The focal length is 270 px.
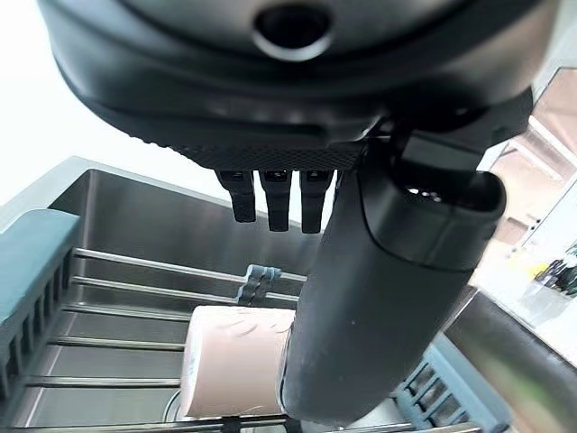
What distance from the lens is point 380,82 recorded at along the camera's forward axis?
0.050 m

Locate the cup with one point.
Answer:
(239, 375)

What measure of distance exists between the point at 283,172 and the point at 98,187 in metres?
0.308

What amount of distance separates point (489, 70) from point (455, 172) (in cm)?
2.3

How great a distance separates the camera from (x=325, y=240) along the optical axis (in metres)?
0.084

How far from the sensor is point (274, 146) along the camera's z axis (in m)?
0.065

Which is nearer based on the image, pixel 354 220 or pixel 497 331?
pixel 354 220

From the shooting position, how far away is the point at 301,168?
0.278 feet

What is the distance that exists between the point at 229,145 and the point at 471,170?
5.8cm

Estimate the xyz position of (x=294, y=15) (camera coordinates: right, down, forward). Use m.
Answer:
(-0.001, -0.033, 0.042)

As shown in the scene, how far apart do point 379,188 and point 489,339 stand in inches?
23.54

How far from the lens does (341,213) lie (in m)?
0.077

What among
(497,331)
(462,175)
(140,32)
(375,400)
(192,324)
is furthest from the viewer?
(497,331)

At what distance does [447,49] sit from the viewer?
0.045 metres

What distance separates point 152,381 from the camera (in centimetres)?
20.9

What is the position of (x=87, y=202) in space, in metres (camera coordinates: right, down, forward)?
(-0.243, -0.028, 0.308)

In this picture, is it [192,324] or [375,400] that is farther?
[192,324]

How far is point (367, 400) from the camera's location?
97 mm
